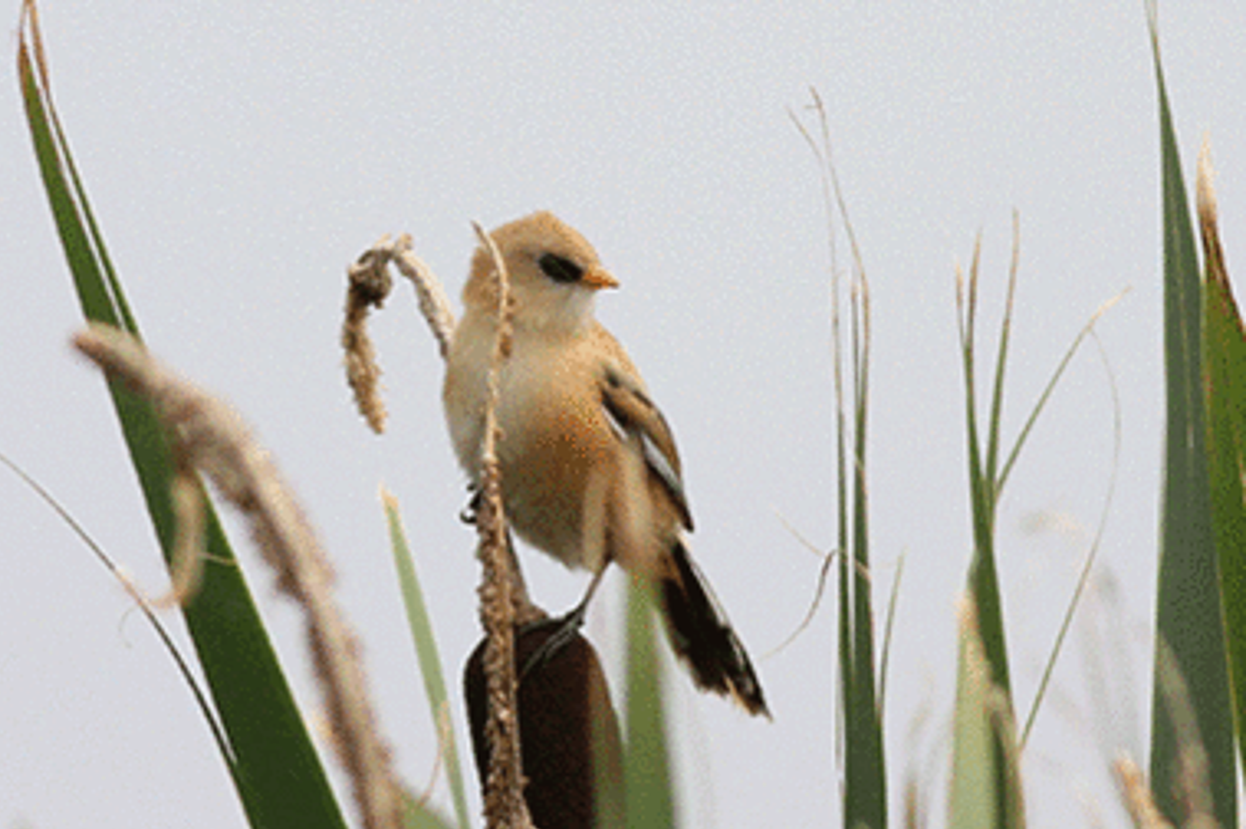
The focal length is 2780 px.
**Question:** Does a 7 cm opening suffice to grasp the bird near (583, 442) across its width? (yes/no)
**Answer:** Yes

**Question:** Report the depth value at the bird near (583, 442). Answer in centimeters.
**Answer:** 60.9

